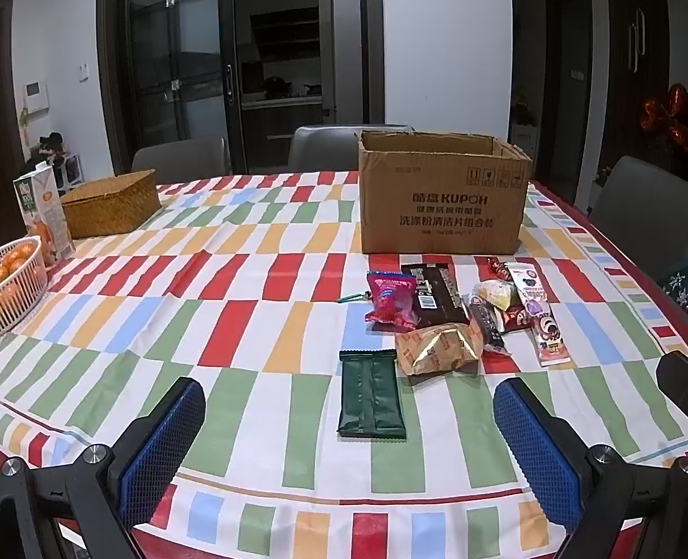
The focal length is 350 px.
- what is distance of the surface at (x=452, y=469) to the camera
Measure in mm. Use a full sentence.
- Looking through the camera, the surface at (x=452, y=469) is about 224 millimetres away.
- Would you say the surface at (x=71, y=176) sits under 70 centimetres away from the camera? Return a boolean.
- false
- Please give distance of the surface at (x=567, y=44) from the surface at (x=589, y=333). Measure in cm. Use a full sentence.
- In the real scene, the surface at (x=567, y=44) and the surface at (x=589, y=333) are separated by 361.6 centimetres, point to point.
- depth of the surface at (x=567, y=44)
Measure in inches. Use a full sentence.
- Measured from the camera, the surface at (x=567, y=44) is 91.3 inches away.
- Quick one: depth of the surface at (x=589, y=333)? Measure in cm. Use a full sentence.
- In camera coordinates, the surface at (x=589, y=333) has a depth of 33.4 centimetres.
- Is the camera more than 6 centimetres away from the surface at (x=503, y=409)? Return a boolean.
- true
